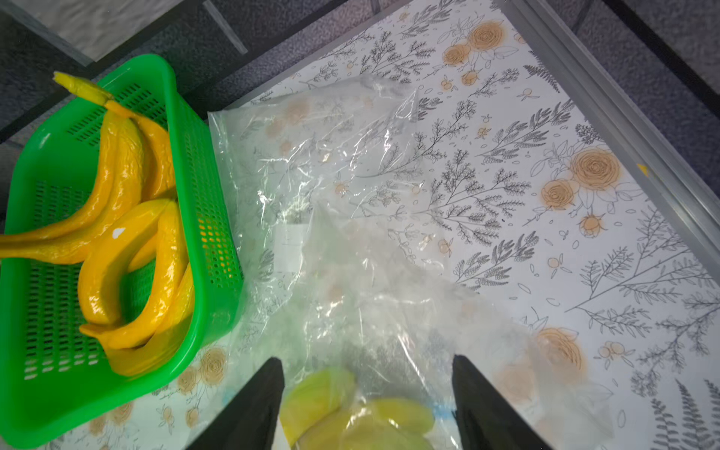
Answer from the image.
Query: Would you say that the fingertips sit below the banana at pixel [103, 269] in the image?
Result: Yes.
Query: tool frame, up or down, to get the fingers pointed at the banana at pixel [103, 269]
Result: Down.
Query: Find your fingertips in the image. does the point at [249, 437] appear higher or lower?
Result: Lower.
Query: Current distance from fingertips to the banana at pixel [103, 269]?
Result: 15.1 in.
